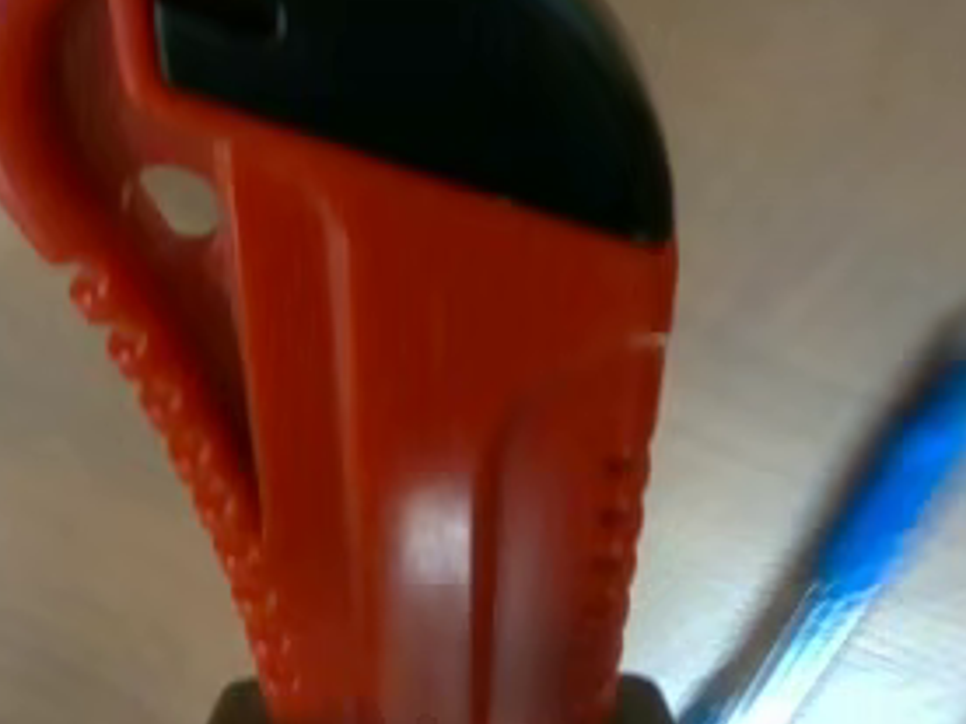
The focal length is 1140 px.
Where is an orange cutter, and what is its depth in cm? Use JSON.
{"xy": [264, 15], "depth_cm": 6.0}
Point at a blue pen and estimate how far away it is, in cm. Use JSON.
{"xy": [939, 428], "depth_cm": 20.8}
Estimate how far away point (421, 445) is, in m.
0.067
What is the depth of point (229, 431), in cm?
7.1
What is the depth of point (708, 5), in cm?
20.0
